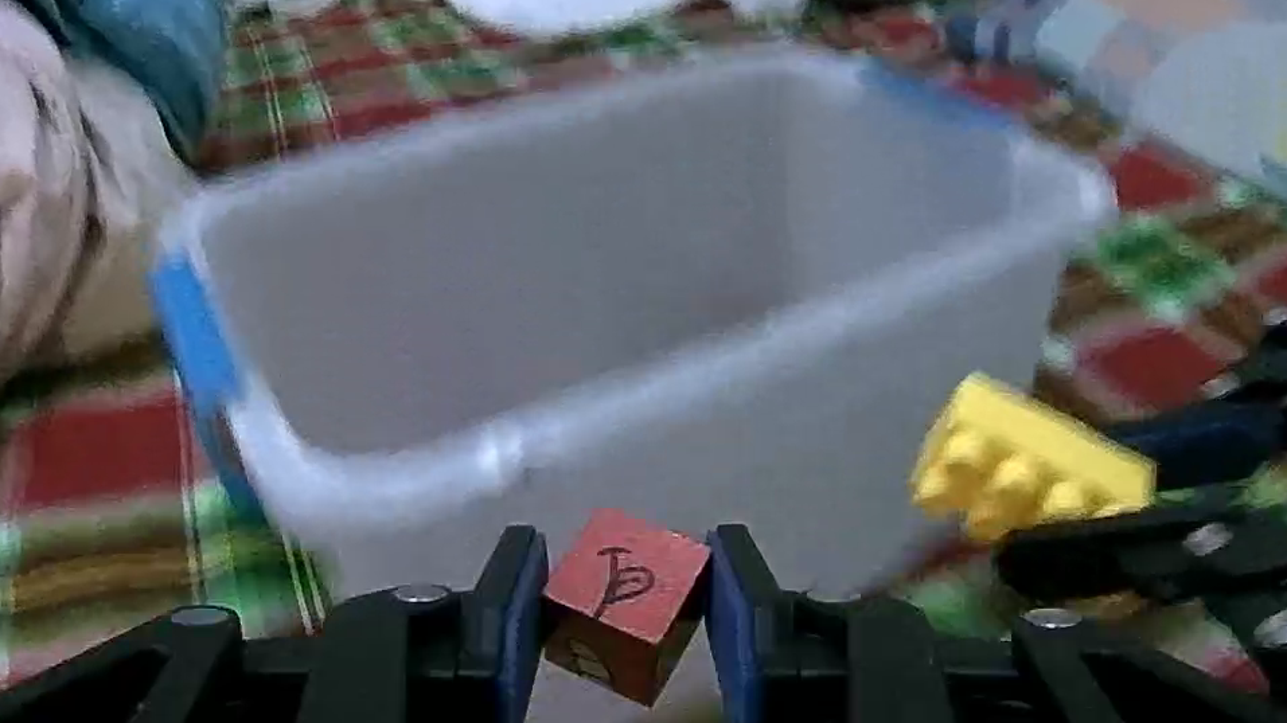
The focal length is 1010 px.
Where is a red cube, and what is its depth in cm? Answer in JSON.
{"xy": [627, 590], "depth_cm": 13.3}
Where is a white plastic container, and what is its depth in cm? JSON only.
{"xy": [702, 293], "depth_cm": 44.3}
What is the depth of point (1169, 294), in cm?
49.8
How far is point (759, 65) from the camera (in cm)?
41.3
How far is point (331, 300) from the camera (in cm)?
34.9
